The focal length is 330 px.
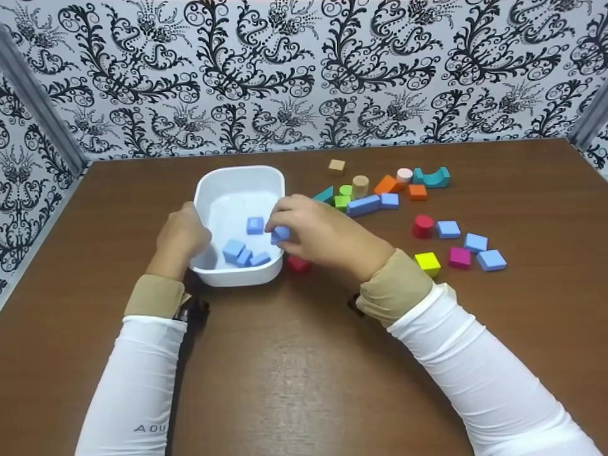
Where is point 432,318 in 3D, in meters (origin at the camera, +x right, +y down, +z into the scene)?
(0.139, 0.098, 0.372)

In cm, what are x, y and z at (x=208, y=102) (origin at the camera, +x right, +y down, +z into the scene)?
(-20.7, -27.1, 69.9)

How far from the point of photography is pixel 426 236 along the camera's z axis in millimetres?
606

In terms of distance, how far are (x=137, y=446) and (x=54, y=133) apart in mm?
711

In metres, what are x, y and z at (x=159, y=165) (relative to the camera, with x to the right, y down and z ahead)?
(-0.363, -0.156, 0.806)

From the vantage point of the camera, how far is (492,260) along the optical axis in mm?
549

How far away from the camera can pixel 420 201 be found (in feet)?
2.17

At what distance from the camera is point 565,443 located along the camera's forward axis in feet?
1.08

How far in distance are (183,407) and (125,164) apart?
24.26 inches

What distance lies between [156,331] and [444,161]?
0.66m

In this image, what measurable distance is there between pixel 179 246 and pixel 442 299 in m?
0.35

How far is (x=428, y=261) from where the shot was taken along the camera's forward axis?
531 millimetres

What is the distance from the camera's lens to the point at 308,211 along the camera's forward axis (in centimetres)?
42.3

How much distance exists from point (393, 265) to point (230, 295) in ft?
0.88

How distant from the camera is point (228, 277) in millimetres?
506

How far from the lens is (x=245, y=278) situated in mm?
513

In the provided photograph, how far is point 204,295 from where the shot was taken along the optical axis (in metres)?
0.52

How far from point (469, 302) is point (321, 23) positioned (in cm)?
52.6
